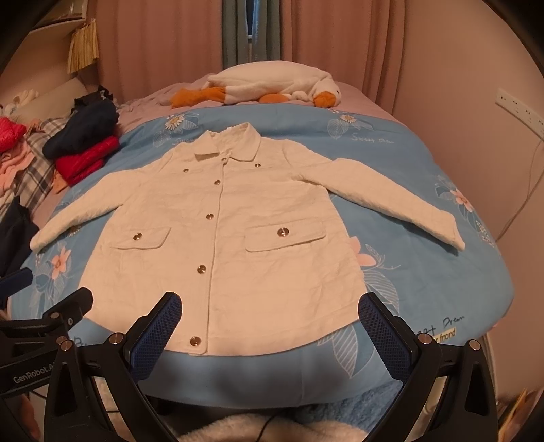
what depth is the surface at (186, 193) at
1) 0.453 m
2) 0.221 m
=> 1
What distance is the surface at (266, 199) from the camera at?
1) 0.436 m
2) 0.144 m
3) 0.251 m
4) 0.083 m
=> 1
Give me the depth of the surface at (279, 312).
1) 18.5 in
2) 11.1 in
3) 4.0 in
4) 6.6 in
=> 2
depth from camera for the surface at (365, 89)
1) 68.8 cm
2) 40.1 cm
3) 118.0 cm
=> 3
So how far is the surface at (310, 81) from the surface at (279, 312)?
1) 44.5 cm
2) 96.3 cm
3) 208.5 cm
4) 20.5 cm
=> 2
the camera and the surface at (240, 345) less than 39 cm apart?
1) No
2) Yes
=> 2
